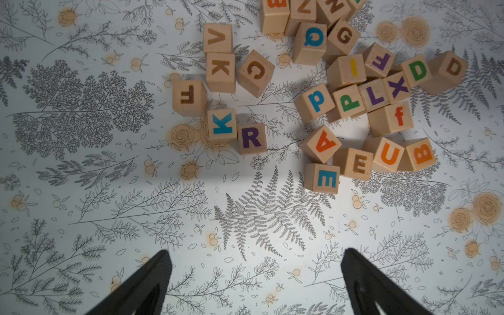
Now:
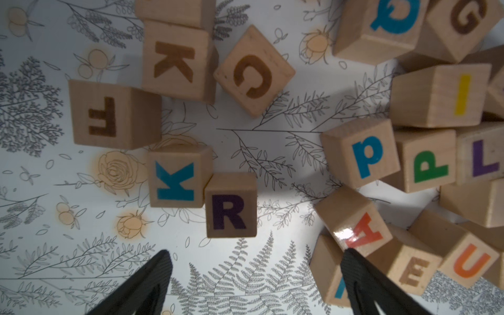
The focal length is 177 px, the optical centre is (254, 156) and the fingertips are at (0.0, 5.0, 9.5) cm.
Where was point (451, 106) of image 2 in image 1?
[350, 73]
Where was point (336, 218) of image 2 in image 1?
[309, 138]
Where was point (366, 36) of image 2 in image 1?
[303, 48]
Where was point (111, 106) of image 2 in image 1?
[191, 89]
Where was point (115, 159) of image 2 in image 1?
[181, 129]
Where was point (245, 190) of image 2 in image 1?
[257, 124]
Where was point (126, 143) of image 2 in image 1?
[198, 105]
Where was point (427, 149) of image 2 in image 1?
[345, 94]
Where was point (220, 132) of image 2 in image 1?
[239, 108]
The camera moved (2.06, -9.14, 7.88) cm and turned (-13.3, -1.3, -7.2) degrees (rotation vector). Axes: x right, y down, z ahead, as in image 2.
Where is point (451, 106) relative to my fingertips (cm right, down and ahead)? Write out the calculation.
Match in image 1: (350, 73)
Lens distortion: small, but non-square pixels can throw off triangulation
Depth: about 9.4 cm
Right of the camera: about 10.5 cm
Down from the camera: about -2.5 cm
From the fingertips = (right, down, depth) - fingertips = (10.5, -2.5, 9.4) - (0.0, 5.0, 9.5) = (10.5, -7.5, -0.1) cm
Between the fingers? no
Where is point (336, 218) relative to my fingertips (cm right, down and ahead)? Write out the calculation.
Match in image 1: (309, 138)
Lens distortion: small
Corrected for the turn = (309, 138) rotated by (13.3, 1.3, 7.2) degrees = (321, 102)
Shift in y = 102 - 218 = -116 px
Pixels from centre = 102 - 156 = -54 px
Depth = (focal length * move down - pixels from centre * move ahead) / shift = (177 * (-9.14) - (-54) * 7.88) / (-116) = (-1617.78 - (-425.52)) / (-116) = -1192.26 / (-116) = 10.3 cm
Right of the camera: about 4.8 cm
Down from the camera: about 3.4 cm
From the fingertips = (right, down, depth) - fingertips = (4.8, 3.4, 10.3) - (0.0, 5.0, 9.5) = (4.8, -1.6, 0.8) cm
Between the fingers? maybe
